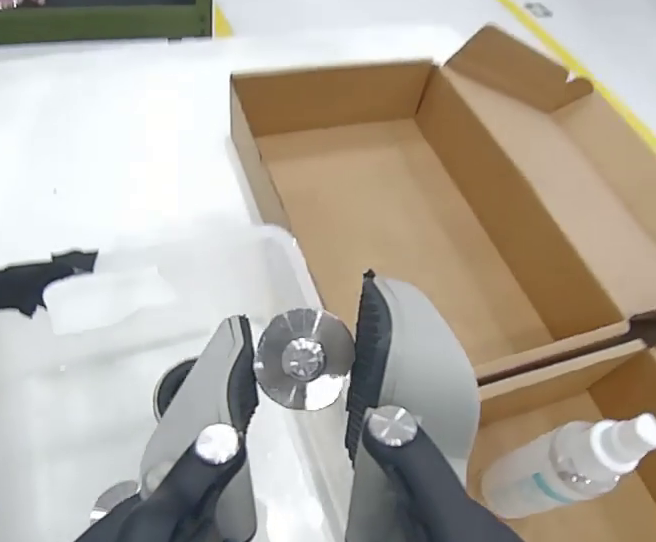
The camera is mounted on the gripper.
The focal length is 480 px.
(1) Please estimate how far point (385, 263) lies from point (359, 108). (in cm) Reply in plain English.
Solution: Point (385, 263) and point (359, 108) are 18.4 centimetres apart.
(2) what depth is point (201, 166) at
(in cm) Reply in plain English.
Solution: Relative to the camera, point (201, 166) sits at a depth of 45.8 centimetres.
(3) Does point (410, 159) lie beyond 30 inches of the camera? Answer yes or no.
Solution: No.
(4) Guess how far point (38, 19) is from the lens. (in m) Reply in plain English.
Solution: Point (38, 19) sits 0.803 metres from the camera.
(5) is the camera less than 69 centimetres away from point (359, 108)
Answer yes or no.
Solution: Yes.
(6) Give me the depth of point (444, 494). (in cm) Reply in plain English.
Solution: Looking through the camera, point (444, 494) is about 7.5 centimetres away.
